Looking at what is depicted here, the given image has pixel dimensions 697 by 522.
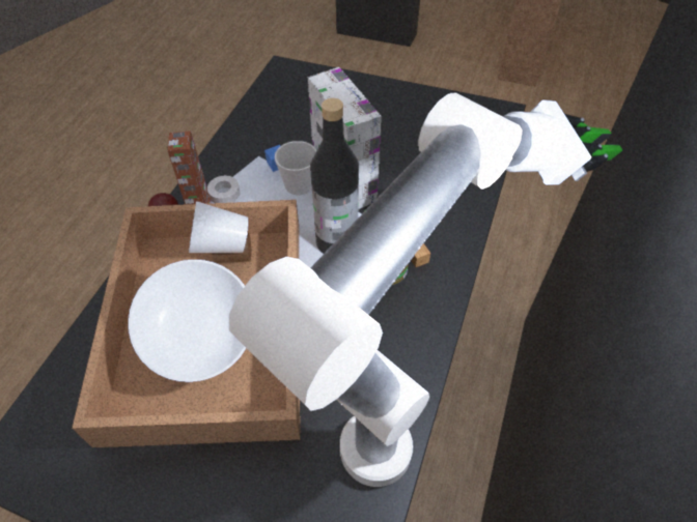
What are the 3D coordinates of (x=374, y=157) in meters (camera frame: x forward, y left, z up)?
(1.007, -0.046, 0.179)

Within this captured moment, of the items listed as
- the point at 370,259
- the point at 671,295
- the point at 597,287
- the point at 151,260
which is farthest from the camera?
the point at 151,260

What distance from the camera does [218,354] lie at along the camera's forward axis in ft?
2.799

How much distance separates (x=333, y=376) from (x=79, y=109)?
261.6 centimetres

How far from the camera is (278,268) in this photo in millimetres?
402

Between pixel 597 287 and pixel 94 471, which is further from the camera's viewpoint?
pixel 597 287

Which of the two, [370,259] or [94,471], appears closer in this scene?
[370,259]

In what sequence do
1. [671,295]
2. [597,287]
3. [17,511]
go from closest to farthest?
[671,295]
[17,511]
[597,287]

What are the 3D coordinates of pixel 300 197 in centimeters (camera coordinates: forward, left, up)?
(111.0, 9.3, 12.3)

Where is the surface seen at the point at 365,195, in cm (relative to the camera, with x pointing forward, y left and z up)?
(107.0, -3.1, 12.2)

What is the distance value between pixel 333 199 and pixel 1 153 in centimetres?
212.0

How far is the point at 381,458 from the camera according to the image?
75.0 cm

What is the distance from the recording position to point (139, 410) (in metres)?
0.845

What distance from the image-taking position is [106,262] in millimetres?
2039

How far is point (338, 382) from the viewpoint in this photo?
40.3cm

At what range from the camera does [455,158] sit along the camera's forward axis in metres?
0.563

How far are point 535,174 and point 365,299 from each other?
2033 millimetres

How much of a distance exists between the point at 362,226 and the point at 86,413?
0.532 meters

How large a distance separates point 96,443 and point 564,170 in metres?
0.722

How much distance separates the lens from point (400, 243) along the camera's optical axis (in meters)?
0.469

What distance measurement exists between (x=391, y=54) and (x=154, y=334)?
2294 mm

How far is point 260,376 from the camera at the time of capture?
879 millimetres
